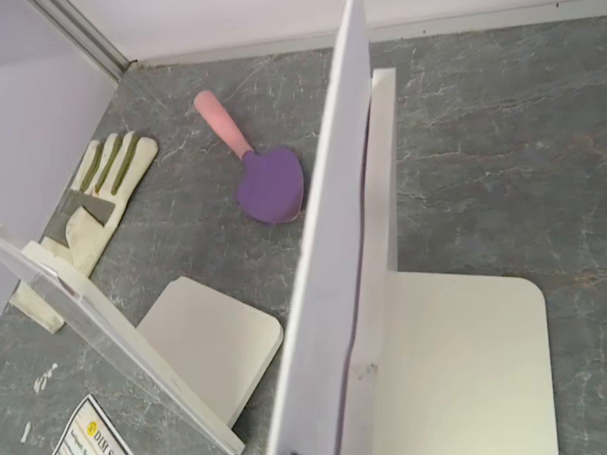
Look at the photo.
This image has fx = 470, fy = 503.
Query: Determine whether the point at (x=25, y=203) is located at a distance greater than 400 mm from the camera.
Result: yep
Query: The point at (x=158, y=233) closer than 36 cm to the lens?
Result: nope
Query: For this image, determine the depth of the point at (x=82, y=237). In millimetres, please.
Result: 575 mm
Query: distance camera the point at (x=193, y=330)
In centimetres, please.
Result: 43.0 cm
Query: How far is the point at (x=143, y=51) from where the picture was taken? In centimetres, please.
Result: 70.6 cm
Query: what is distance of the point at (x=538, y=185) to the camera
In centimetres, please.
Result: 36.1 cm
